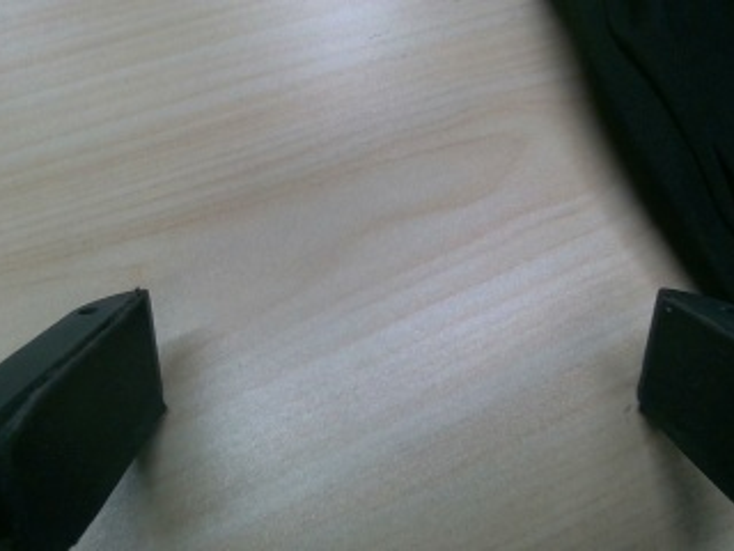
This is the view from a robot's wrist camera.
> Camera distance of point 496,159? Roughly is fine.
13 centimetres.
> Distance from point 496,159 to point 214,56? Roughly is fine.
9 centimetres.
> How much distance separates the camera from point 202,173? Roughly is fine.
13 centimetres.
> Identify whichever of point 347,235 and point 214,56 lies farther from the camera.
Point 214,56.
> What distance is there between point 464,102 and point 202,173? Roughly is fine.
7 centimetres.
